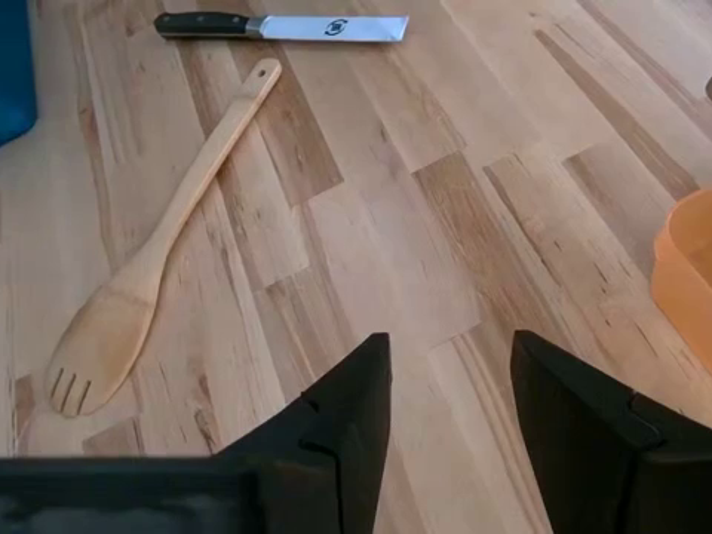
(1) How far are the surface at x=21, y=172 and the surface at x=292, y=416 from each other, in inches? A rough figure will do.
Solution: ~19 in.
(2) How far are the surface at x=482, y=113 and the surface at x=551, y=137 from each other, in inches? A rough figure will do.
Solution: ~2 in.
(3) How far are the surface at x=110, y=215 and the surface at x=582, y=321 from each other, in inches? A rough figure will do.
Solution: ~14 in.
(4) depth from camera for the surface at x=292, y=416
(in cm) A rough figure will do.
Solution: ~7 cm.
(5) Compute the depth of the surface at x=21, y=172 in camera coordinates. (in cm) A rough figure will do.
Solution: ~45 cm.
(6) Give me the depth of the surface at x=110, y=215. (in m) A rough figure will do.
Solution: ~0.40 m.
